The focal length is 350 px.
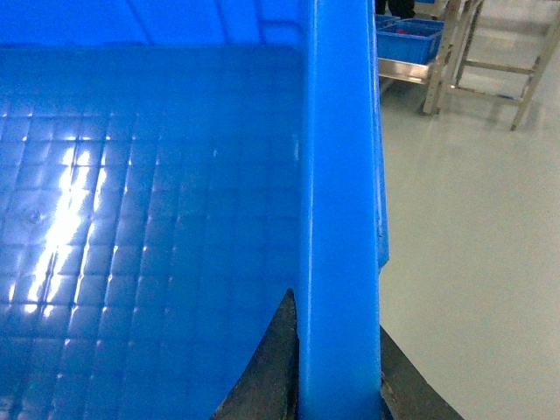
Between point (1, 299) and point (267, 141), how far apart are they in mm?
212

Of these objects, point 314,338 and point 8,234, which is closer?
point 314,338

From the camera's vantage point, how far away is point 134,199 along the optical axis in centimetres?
25.1

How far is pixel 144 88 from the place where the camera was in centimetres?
27.2

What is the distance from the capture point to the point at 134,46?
29.4 cm

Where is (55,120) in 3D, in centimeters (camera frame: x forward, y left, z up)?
(27.3, 18.1, 7.6)

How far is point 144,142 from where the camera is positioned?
26.2cm

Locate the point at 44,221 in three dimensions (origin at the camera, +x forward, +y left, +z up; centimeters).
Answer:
(25.0, 17.4, -0.3)

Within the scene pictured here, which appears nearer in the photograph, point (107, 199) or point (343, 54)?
point (343, 54)

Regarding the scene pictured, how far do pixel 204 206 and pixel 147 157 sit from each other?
60mm

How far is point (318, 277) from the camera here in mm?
72

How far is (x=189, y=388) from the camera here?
211mm

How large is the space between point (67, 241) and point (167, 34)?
0.185m

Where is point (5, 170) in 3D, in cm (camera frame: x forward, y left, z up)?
(26.4, 21.3, 3.6)

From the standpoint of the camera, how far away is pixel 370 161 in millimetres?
78

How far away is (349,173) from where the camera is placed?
0.253 ft

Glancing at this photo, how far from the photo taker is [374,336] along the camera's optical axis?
0.069m

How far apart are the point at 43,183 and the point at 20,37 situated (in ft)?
0.480

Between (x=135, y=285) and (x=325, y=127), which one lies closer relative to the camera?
(x=325, y=127)

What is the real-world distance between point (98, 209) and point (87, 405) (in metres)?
0.127

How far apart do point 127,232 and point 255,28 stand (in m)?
0.190
